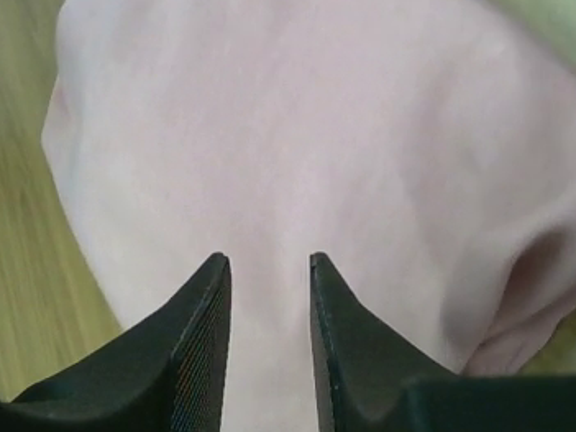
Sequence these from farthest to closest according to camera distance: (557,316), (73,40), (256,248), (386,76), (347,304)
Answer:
(73,40)
(256,248)
(386,76)
(557,316)
(347,304)

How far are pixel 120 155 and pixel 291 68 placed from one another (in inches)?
3.77

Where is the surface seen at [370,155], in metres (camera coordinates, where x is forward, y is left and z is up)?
(0.215, -0.027, 0.020)

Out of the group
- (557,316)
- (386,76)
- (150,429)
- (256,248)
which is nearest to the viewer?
(150,429)

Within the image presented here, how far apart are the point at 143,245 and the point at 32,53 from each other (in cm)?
24.3

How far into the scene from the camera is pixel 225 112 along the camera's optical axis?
258mm

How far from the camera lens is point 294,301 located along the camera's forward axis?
226 millimetres

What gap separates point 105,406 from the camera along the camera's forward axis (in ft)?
0.22

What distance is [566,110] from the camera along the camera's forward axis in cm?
16.8

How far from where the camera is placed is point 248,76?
0.25 meters

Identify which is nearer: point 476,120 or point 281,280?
point 476,120

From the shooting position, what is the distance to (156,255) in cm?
27.2

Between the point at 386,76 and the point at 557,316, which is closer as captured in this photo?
the point at 557,316

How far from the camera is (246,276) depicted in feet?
0.78

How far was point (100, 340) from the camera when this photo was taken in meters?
0.36

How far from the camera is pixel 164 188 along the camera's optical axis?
273 mm

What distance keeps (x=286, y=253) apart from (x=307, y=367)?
40mm

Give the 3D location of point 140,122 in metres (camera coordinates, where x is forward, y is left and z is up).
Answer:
(0.286, 0.066, 0.042)

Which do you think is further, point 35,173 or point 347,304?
point 35,173

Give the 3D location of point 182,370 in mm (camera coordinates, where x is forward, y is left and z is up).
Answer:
(91, 15, -21)

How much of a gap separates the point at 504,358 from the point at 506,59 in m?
0.09

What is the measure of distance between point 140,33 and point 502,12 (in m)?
0.17

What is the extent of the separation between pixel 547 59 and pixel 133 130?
0.589 feet
